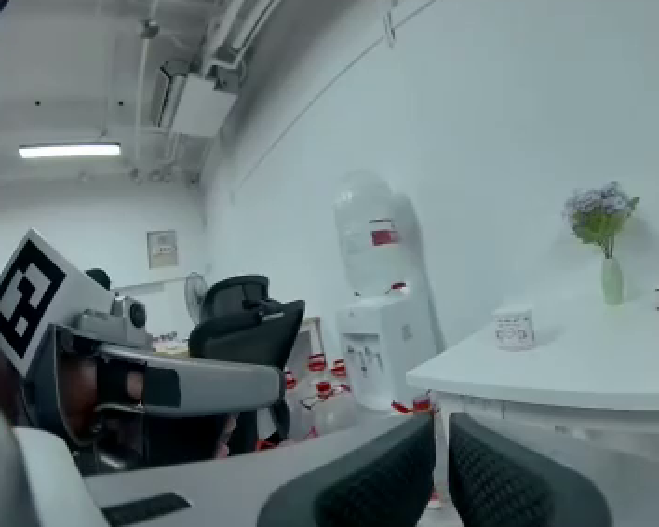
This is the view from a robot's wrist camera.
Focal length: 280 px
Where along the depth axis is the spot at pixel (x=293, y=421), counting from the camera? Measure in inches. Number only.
53
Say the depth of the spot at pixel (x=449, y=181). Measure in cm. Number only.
103
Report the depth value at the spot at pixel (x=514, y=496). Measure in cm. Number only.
5
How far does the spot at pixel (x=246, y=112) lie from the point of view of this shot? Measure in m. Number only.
3.16
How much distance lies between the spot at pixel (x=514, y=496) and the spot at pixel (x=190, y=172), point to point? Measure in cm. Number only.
608
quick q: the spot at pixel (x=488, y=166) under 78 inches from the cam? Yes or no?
yes
